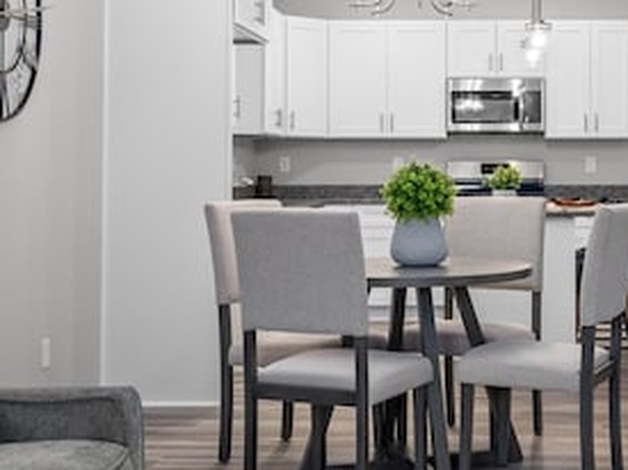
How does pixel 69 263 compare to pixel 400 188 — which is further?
pixel 69 263

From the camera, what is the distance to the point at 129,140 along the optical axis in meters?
5.16

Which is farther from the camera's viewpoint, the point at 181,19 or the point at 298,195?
the point at 298,195

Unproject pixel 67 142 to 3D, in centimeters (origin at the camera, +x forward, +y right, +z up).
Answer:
(476, -105, 41)

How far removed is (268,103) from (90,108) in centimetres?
223

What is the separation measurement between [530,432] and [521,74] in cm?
398

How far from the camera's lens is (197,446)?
4448mm

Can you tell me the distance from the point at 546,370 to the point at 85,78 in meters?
2.59

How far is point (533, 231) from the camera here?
172 inches

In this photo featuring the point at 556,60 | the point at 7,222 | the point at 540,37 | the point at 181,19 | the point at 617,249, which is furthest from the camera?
the point at 556,60

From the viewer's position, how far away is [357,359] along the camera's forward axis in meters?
3.27

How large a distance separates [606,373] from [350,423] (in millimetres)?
1542

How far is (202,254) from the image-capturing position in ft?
16.8

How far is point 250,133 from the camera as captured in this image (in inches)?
270

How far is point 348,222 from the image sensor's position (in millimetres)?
3254

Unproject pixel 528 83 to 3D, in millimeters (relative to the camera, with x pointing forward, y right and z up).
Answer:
(7800, 1613, 1143)

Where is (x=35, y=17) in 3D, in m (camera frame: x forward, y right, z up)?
(4.36, -1.10, 0.87)

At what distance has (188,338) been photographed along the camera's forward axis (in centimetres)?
519

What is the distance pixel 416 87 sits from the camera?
791 centimetres

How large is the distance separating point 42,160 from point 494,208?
188cm

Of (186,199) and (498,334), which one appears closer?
(498,334)

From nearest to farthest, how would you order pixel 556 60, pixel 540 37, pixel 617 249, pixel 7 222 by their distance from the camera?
pixel 617 249 < pixel 7 222 < pixel 540 37 < pixel 556 60

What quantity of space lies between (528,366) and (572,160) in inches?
192
